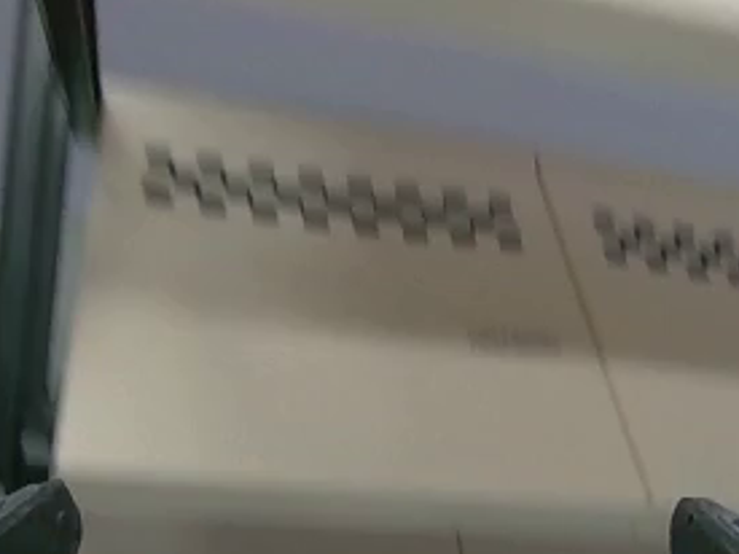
What is the distance between the camera and pixel (716,380)? No need to be exact. Answer: 483 mm.
What is the distance between the camera and pixel (463,455)? No need to be exact. Answer: 409 mm.
What is the distance between the camera and pixel (38,63)? No need to be exact. Answer: 374 mm.
What is the distance between the camera and pixel (549,154)? No need to be exact. Answer: 594 mm.
